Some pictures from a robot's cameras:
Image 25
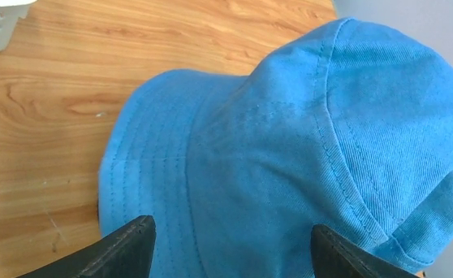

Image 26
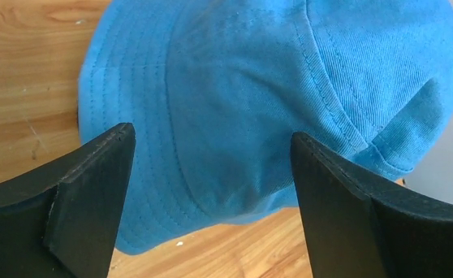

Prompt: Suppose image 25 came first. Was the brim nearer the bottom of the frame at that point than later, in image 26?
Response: yes

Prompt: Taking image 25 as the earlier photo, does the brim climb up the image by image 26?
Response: yes

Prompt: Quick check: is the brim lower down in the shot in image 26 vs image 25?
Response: no

